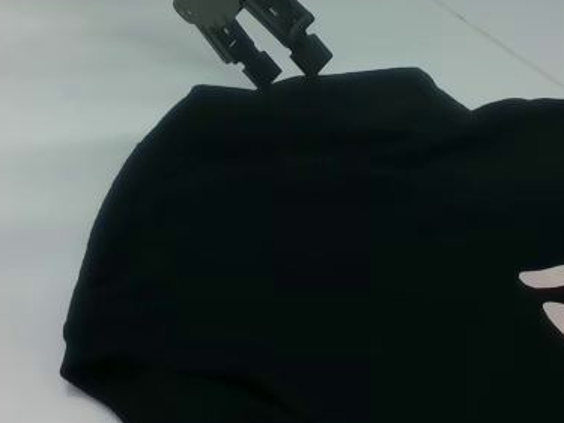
The estimated depth of the point at [351, 368] from the camera is 37.1 cm.
Straight-line distance, the point at [285, 131] to the point at [402, 307]: 16.3 cm.
The distance between the lens and the point at [477, 206] is 48.5 cm.
